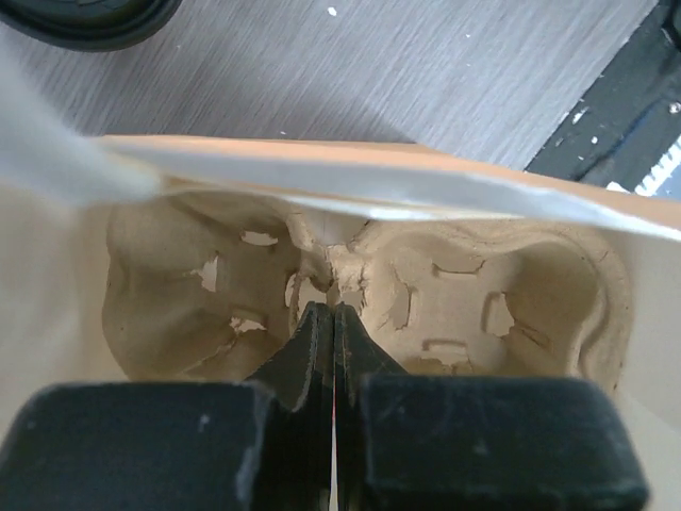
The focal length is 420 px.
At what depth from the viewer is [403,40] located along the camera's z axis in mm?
276

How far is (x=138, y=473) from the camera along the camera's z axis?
0.03 metres

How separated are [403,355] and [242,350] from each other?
7.3cm

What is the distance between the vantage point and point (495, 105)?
1.018 ft

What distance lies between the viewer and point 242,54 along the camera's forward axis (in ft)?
0.83

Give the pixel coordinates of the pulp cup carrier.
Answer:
(532, 289)

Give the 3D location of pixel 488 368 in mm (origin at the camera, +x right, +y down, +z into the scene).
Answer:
(67, 51, 190)

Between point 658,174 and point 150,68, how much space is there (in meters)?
0.42

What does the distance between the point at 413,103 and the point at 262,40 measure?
0.11 metres

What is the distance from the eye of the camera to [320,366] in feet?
0.29

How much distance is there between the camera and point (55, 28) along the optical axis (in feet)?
0.49

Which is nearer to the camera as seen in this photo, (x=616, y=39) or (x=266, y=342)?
(x=266, y=342)

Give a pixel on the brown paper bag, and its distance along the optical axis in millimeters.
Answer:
(43,277), 232 millimeters

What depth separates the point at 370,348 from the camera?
0.322ft

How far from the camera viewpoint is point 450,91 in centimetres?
29.7

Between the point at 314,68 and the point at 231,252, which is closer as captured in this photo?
the point at 231,252

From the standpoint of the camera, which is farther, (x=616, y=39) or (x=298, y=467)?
(x=616, y=39)

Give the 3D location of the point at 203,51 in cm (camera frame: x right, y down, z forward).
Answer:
(-8.3, -12.3, 24.8)
